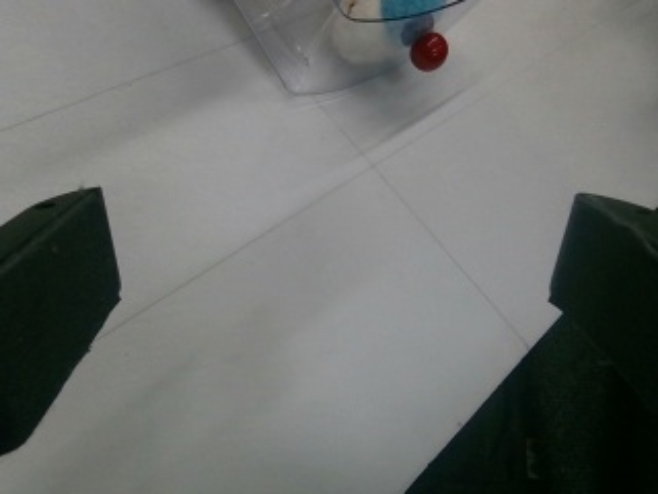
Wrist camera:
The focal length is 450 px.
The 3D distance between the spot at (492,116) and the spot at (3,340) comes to 25.1 cm.
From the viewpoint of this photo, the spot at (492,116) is 25.2 cm away.
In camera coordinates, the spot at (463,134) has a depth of 24.0 cm.
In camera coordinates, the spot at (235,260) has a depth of 17.4 cm.
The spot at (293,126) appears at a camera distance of 21.0 cm.
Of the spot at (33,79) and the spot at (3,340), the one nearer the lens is the spot at (3,340).
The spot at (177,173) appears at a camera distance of 18.2 cm.
